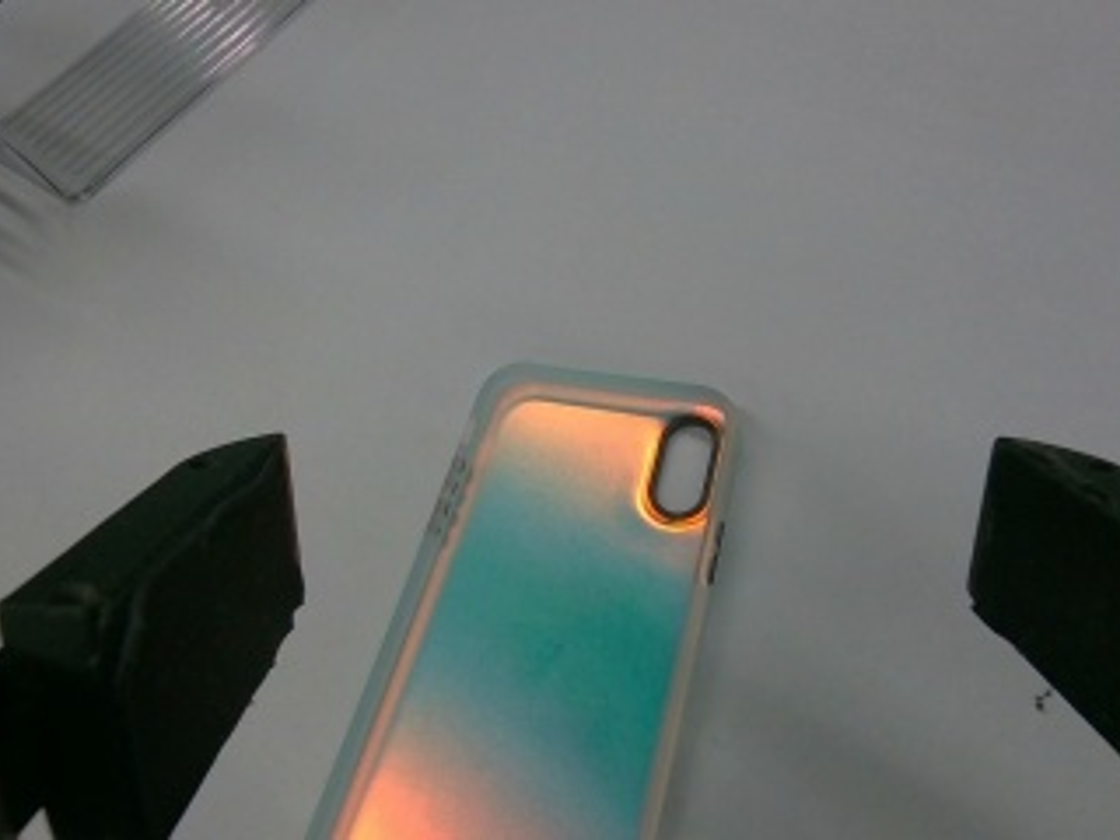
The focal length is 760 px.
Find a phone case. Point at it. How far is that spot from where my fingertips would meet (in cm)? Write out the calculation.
Where the fingertips would meet: pixel (626, 463), depth ≈ 11.2 cm
Phone case: pixel (561, 631), depth ≈ 18.5 cm
Ahead = object depth - fingertip depth = 18.5 - 11.2 = 7.3 cm
Right of the fingertips ≈ -1.0 cm
Down from the fingertips ≈ 4.5 cm
Distance = √(ahead² + right² + down²) = √(7.3² + (-1.0)² + 4.5²) = 8.6 cm
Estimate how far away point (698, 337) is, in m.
0.220
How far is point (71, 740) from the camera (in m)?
0.059
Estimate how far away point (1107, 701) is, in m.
0.073
